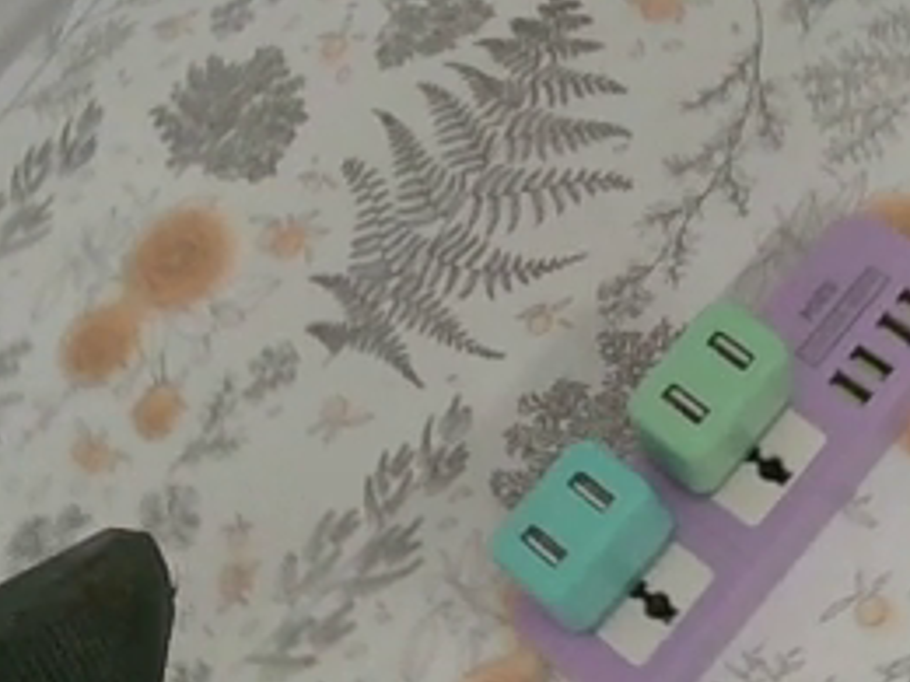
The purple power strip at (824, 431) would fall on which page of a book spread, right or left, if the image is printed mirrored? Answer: left
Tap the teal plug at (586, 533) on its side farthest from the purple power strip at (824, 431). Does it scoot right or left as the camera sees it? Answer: right
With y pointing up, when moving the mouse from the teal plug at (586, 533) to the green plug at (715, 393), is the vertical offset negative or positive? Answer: positive
